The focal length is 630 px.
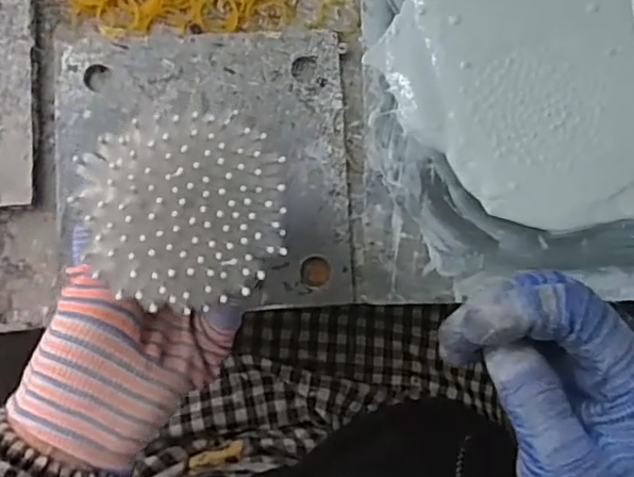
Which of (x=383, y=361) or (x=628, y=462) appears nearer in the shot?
(x=628, y=462)

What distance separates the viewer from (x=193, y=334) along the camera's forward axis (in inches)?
13.19

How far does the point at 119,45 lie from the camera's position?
43.8 centimetres

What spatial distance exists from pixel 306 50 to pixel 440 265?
17.7 centimetres

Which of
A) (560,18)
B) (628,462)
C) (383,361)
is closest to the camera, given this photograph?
(628,462)

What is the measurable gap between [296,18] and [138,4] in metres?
0.11

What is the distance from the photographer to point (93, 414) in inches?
11.92

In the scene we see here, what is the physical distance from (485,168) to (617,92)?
0.11 metres

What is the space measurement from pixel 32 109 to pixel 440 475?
0.39m

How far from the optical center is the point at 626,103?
0.42m

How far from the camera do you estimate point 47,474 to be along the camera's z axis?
0.980ft

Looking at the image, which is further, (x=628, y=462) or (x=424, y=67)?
(x=424, y=67)

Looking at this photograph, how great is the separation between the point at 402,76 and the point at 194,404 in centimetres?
29.0

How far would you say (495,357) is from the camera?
26.4cm

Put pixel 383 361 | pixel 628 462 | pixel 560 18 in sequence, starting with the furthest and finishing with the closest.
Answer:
1. pixel 383 361
2. pixel 560 18
3. pixel 628 462

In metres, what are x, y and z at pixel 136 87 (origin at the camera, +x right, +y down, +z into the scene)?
(-0.122, -0.104, 0.437)

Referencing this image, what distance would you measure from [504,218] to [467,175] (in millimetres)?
40

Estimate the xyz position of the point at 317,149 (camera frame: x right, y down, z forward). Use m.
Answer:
(0.001, -0.062, 0.432)

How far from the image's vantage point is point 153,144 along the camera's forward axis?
261 millimetres

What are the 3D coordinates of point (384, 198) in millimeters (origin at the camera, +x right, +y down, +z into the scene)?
(48, -28, 432)

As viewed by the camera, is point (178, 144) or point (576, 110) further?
point (576, 110)

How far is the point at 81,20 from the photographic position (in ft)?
1.45

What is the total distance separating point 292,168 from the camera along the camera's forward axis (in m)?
0.43
